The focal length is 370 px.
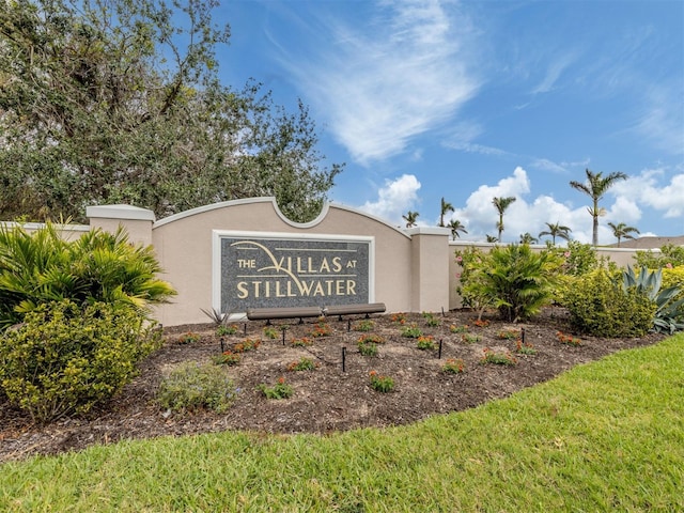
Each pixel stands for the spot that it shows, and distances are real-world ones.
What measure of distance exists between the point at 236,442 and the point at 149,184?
10.6 m

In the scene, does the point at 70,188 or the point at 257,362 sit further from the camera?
the point at 70,188

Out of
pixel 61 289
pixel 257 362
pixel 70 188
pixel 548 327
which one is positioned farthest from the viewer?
pixel 70 188

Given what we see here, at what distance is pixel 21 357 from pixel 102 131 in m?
10.4

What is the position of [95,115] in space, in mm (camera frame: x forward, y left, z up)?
(11242, 7447, 4248)

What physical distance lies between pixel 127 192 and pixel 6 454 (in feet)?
29.9

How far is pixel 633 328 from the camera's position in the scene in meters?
6.71

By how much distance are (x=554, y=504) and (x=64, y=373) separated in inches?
154

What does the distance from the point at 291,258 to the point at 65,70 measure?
33.9 feet

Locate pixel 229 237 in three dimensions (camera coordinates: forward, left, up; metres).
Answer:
(7.72, 2.34, 0.39)

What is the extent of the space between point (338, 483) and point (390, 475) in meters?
0.38

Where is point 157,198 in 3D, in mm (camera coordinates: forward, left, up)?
(11477, 5689, 1797)

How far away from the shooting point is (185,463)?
2684 mm

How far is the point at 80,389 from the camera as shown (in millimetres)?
3295

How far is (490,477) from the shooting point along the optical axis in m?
2.60

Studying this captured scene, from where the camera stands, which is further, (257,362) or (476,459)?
(257,362)

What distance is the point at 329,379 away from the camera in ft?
14.1

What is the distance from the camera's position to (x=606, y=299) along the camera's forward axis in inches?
261

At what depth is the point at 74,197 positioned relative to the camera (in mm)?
11188

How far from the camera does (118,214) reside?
6809 millimetres

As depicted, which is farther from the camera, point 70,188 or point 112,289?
point 70,188

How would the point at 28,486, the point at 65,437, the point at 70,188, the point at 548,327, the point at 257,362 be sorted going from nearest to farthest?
the point at 28,486
the point at 65,437
the point at 257,362
the point at 548,327
the point at 70,188

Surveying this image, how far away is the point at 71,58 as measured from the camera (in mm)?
11797
